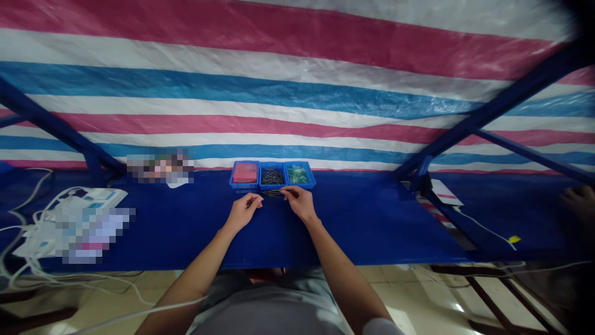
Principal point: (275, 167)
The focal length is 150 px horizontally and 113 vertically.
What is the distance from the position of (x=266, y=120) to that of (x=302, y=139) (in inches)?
6.28

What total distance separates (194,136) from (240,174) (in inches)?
8.75

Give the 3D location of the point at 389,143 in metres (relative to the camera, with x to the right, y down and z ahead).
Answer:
(0.404, -0.112, 0.517)

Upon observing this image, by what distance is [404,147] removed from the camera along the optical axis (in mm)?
520

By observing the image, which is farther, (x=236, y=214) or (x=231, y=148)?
(x=231, y=148)

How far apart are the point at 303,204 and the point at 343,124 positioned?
328mm

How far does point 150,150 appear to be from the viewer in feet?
1.50

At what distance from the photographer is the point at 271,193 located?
0.51m

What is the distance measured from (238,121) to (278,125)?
12.6 cm

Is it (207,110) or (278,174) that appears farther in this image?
(278,174)

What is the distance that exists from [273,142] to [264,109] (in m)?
0.15

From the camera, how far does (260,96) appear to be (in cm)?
38.5

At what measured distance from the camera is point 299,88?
364mm

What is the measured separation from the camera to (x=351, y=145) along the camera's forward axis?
54.7 cm

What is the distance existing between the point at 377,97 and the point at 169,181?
0.70 metres

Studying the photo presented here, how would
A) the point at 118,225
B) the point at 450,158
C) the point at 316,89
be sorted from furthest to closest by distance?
the point at 450,158 → the point at 118,225 → the point at 316,89

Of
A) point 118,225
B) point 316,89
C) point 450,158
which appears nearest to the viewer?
point 316,89

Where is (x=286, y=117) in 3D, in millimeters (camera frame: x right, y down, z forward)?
(32, -195, 432)

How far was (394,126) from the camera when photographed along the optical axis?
0.46 metres

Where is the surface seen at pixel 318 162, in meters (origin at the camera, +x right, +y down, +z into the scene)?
(0.178, -0.027, 0.600)

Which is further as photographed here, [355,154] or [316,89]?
[355,154]

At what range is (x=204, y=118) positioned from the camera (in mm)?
439

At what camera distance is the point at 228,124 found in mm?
465
